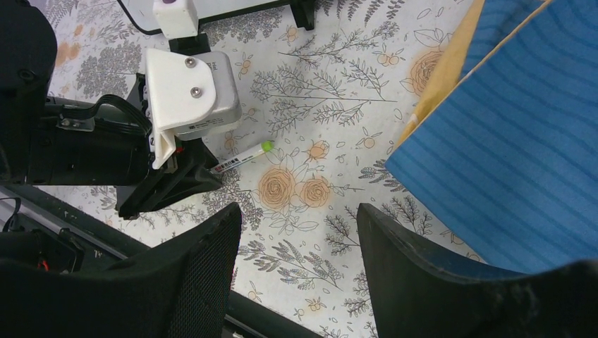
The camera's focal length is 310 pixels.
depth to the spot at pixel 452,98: 20.5 cm.
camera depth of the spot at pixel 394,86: 25.9 cm.
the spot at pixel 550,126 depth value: 18.7 cm.
